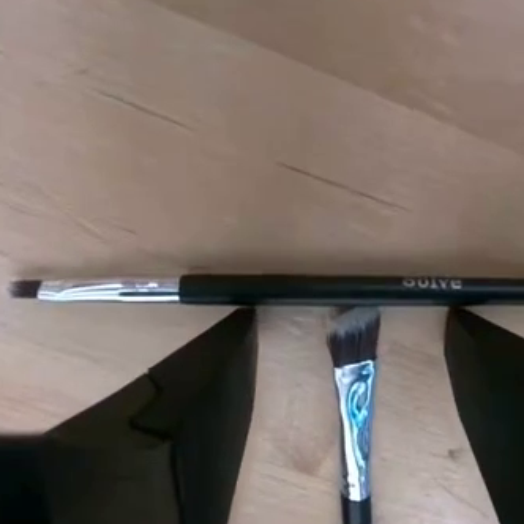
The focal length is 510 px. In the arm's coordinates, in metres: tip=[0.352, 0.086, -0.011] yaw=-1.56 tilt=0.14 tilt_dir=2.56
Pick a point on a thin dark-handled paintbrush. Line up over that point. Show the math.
Thin dark-handled paintbrush: at (352, 340)
Spot straight below the gripper: (360, 331)
Offset right in the image ≈ -0.002 m
Offset up in the image ≈ -0.002 m
Image right, in the arm's axes = (cos(yaw), sin(yaw)) = (cos(-1.56), sin(-1.56)) = (0.011, -1.000)
Image up, in the arm's axes = (-sin(yaw), cos(yaw)) = (1.000, 0.011)
Move = offset right · image right + offset up · image up = -0.002 · (0.011, -1.000) + (-0.002) · (1.000, 0.011) = (-0.002, 0.002) m
New position = tip + move = (0.352, 0.086) + (-0.002, 0.002) = (0.350, 0.088) m
Length of the move = √((-0.002)² + 0.002²) = 0.003 m
Lined up before moving (within 0.02 m)? 0.003 < 0.02, so yes
